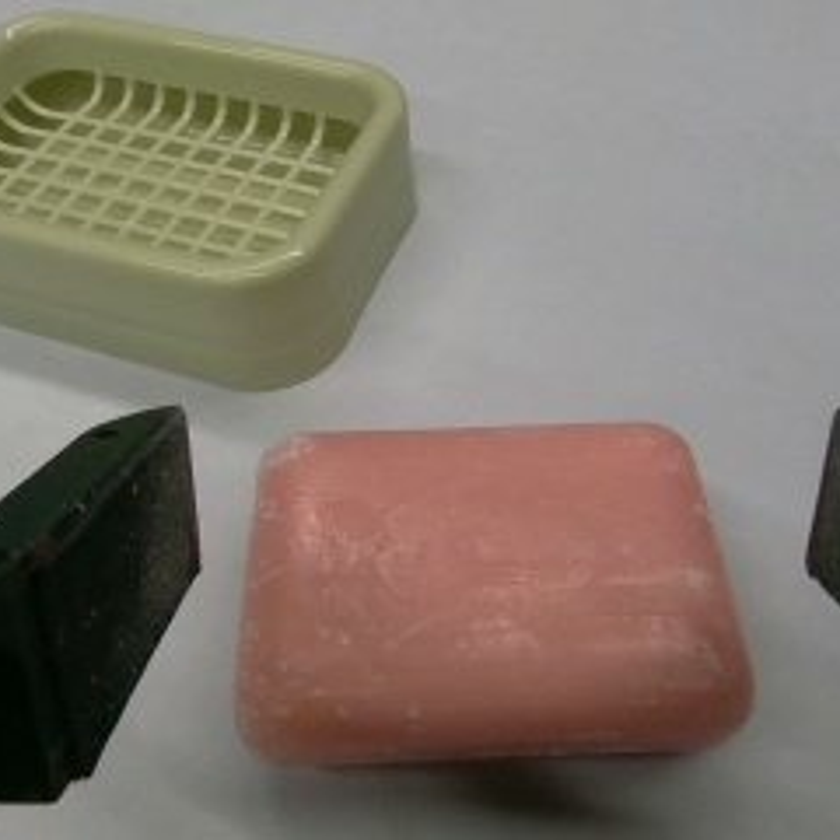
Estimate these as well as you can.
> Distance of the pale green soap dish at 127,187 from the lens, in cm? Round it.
Close to 19 cm.
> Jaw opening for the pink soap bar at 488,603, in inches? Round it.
Somewhere near 2 in.
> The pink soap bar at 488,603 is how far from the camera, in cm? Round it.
Approximately 11 cm.
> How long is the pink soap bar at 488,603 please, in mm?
around 73 mm
